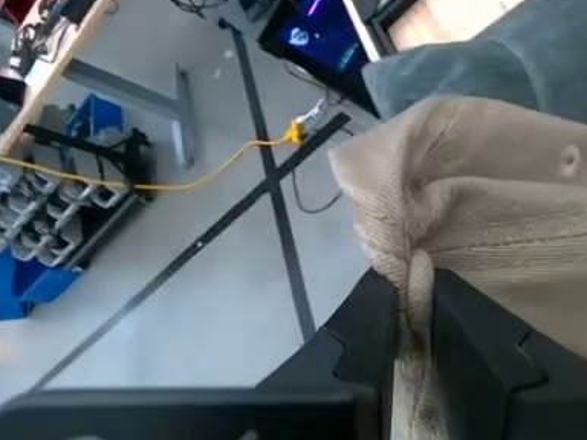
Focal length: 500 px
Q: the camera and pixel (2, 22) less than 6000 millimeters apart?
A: yes
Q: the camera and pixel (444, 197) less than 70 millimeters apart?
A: no
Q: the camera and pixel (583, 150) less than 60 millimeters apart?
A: no
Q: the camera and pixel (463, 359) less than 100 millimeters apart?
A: yes
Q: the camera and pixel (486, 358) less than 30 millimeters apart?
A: no
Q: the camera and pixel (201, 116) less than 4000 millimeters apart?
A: yes
